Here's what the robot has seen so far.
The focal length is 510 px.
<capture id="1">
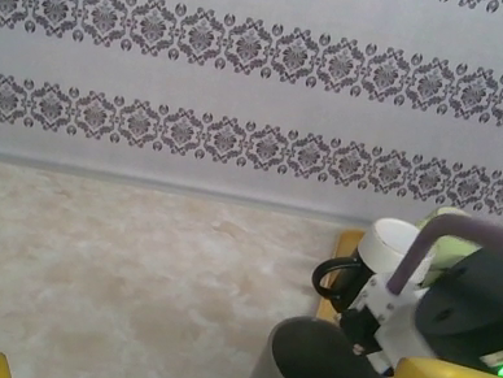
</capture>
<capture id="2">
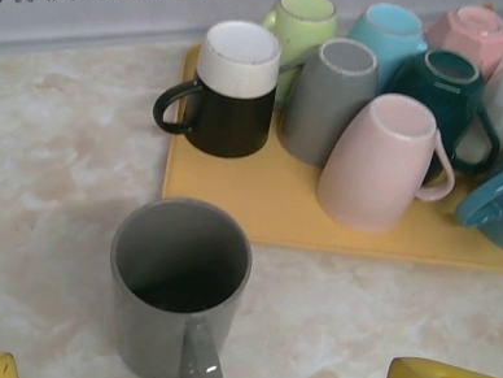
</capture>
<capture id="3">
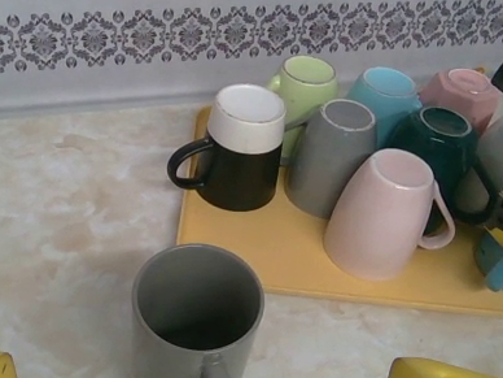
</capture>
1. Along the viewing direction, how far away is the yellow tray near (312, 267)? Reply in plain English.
In camera coordinates, the yellow tray near (312, 267) has a depth of 0.481 metres.
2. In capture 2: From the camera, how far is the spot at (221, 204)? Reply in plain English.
The spot at (221, 204) sits 0.456 metres from the camera.
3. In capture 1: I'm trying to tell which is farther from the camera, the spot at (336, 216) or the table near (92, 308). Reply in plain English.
Between the spot at (336, 216) and the table near (92, 308), the greater distance from the camera belongs to the spot at (336, 216).
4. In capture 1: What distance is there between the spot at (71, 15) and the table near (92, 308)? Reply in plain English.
The straight-line distance between the spot at (71, 15) and the table near (92, 308) is 0.351 metres.
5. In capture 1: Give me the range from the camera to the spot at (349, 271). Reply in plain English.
Looking through the camera, the spot at (349, 271) is about 0.564 metres away.
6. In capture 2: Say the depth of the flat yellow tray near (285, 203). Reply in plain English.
The camera depth at the flat yellow tray near (285, 203) is 0.470 metres.
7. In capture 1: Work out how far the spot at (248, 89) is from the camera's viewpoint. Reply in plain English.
From the lens, the spot at (248, 89) is about 0.666 metres away.
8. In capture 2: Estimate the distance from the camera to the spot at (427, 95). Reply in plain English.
The spot at (427, 95) is at a depth of 0.448 metres.
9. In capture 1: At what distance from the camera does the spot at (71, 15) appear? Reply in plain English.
The spot at (71, 15) has a depth from the camera of 0.600 metres.
